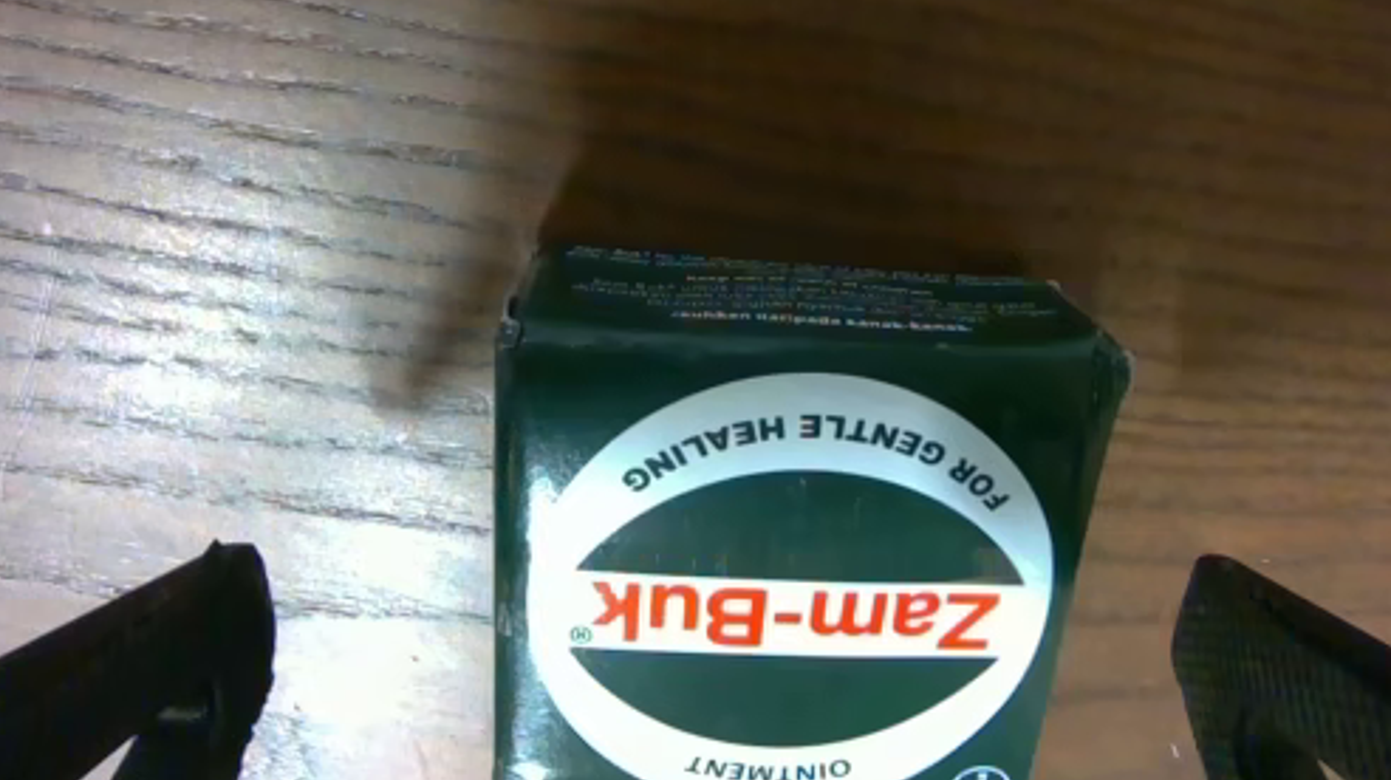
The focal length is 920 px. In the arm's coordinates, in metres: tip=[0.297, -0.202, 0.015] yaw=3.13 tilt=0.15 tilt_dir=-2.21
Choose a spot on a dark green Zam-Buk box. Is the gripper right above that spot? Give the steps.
Dark green Zam-Buk box: at (801, 436)
Where the gripper would land: (718, 620)
Offset right in the image ≈ 0.008 m
Offset up in the image ≈ 0.021 m
Image right, in the arm's axes = (cos(yaw), sin(yaw)) = (cos(3.13), sin(3.13)) = (-1.000, 0.012)
Image up, in the arm's axes = (-sin(yaw), cos(yaw)) = (-0.012, -1.000)
Move = offset right * image right + offset up * image up = 0.008 * (-1.000, 0.012) + 0.021 * (-0.012, -1.000) = (-0.008, -0.021) m
Target = tip + move = (0.297, -0.202) + (-0.008, -0.021) = (0.289, -0.223) m
Distance to move = sqrt((-0.008)^2 + (-0.021)^2) = 0.022 m
Lined up (within 0.02 m)? 0.022 >= 0.02, so no
